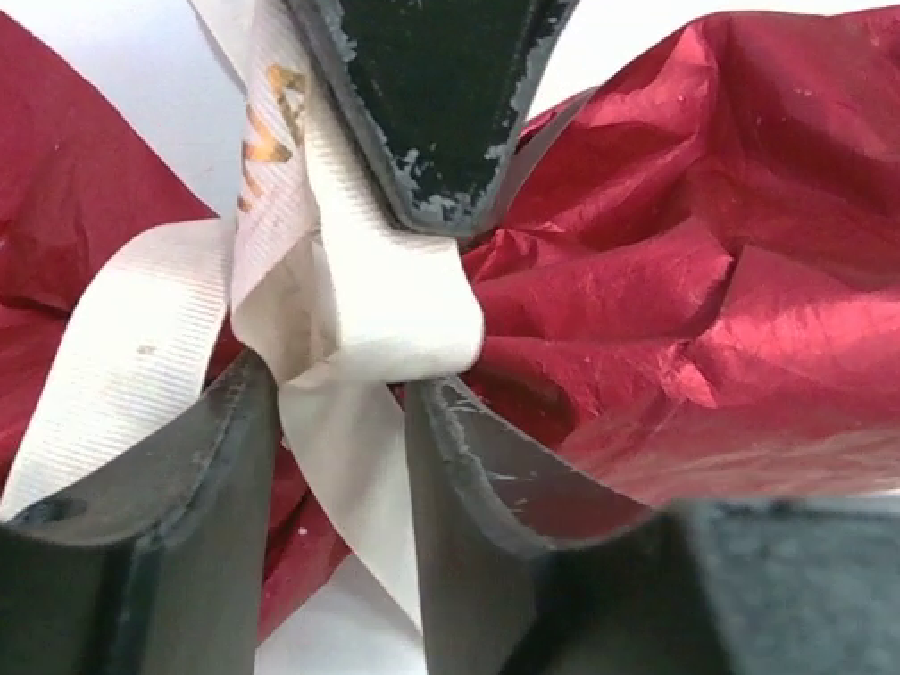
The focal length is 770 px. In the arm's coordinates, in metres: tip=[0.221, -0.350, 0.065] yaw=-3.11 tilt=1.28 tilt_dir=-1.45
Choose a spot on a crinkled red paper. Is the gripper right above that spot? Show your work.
Crinkled red paper: pixel (786, 268)
Spot straight below the gripper: (338, 363)
Gap right in the picture ≈ 0.079 m
Gap up in the picture ≈ 0.007 m
Picture right, in the arm's axes = (cos(yaw), sin(yaw)) = (cos(-3.11), sin(-3.11)) = (-1.000, -0.032)
Picture up, in the arm's axes = (-sin(yaw), cos(yaw)) = (0.032, -1.000)
Move = gap right · picture right + gap up · picture up = 0.079 · (-1.000, -0.032) + 0.007 · (0.032, -1.000) = (-0.079, -0.010) m
Target = tip + move = (0.221, -0.350) + (-0.079, -0.010) = (0.142, -0.360) m
Distance to move = √((-0.079)² + (-0.010)²) = 0.080 m
Lined up (within 0.02 m)? 0.080 ≥ 0.02, so no
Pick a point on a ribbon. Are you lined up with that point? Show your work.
Ribbon: pixel (345, 291)
Spot straight below the gripper: (338, 363)
Gap right in the picture ≈ 0.015 m
Gap up in the picture ≈ -0.002 m
Picture right, in the arm's axes = (cos(yaw), sin(yaw)) = (cos(-3.11), sin(-3.11)) = (-1.000, -0.032)
Picture up, in the arm's axes = (-sin(yaw), cos(yaw)) = (0.032, -1.000)
Move = gap right · picture right + gap up · picture up = 0.015 · (-1.000, -0.032) + (-0.002) · (0.032, -1.000) = (-0.015, 0.002) m
Target = tip + move = (0.221, -0.350) + (-0.015, 0.002) = (0.206, -0.348) m
Distance to move = √((-0.015)² + 0.002²) = 0.015 m
Lined up (within 0.02 m)? 0.015 < 0.02, so yes
